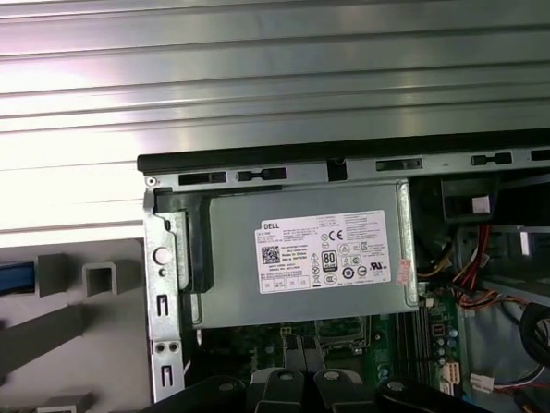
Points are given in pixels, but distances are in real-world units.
how far apart the point at (103, 160) and the point at (131, 326)
Roughly is fine. Reply in plain English.
Answer:
The distance from the point at (103, 160) to the point at (131, 326) is 0.17 m.
Let me know the depth of the point at (311, 47). Roughly is fine. Reply in plain English.
Answer:
The depth at the point at (311, 47) is 0.38 m.
Depth of the point at (92, 54) from the viewer? Roughly is fine. Reply in plain English.
Answer:
The point at (92, 54) sits 0.38 m from the camera.
Find the real distance, not the image one, between the point at (111, 94) and the point at (92, 54). Roughly is fine. Reply in plain English.
Answer:
The segment joining the point at (111, 94) and the point at (92, 54) has a length of 0.05 m.
